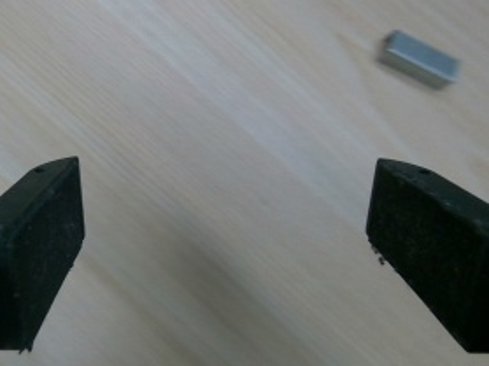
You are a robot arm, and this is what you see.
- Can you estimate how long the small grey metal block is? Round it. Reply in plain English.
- It's 0.04m long.
